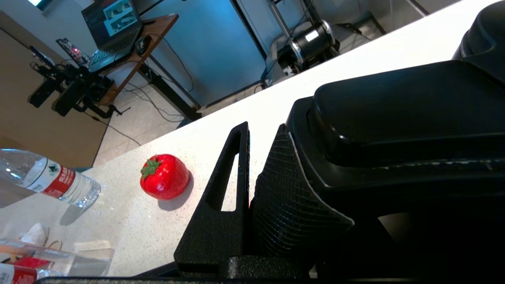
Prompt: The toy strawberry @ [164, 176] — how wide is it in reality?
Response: 8 centimetres

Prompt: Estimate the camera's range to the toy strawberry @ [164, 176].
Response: 40 centimetres

